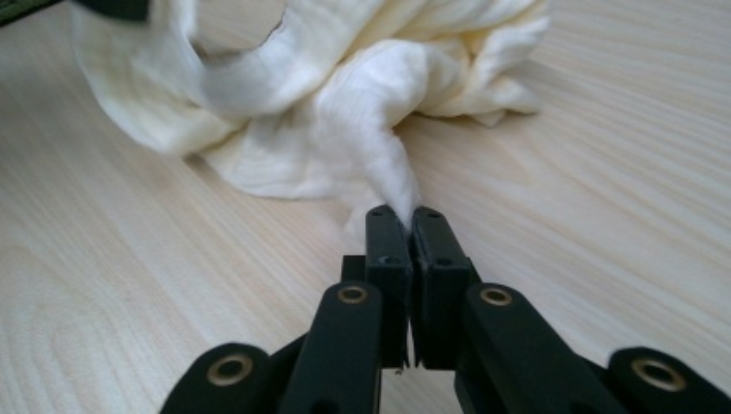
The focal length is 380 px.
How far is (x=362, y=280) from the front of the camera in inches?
3.31

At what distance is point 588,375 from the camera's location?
5.0 cm

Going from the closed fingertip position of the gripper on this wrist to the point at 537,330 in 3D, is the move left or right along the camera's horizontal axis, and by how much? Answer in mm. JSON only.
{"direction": "right", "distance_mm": 19}

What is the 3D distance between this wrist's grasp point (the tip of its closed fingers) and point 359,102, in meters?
0.042

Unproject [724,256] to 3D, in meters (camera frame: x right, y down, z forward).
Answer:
(0.129, 0.018, 0.133)

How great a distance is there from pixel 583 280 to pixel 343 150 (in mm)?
96

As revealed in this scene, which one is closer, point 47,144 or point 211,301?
point 211,301

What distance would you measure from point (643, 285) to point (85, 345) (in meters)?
0.199

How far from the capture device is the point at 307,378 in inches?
2.00

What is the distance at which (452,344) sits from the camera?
0.243ft

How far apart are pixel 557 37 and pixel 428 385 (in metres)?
0.193

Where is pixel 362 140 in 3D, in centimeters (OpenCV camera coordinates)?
(-0.1, -2.1, 11.8)

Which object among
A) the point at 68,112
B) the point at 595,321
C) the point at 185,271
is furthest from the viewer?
the point at 68,112

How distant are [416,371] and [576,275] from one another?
0.220 feet

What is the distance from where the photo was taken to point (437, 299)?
73 mm

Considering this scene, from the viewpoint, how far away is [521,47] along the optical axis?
0.152 metres

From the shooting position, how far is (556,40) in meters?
0.203

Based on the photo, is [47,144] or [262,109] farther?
[47,144]

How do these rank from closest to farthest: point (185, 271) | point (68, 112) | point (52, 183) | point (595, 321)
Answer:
point (595, 321) < point (185, 271) < point (52, 183) < point (68, 112)

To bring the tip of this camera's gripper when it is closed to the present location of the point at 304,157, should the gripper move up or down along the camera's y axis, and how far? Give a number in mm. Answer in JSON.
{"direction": "up", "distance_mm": 26}

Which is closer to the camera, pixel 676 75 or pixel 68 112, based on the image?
pixel 676 75

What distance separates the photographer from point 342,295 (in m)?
0.069

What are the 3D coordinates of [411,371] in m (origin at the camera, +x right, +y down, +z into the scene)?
(0.015, 0.053, 0.121)

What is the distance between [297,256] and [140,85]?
10.0 centimetres

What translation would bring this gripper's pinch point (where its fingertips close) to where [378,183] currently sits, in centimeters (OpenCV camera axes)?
(-0.5, -1.3, 0.1)

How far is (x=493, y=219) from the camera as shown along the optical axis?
5.81 inches

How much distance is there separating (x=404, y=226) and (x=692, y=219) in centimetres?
12.0
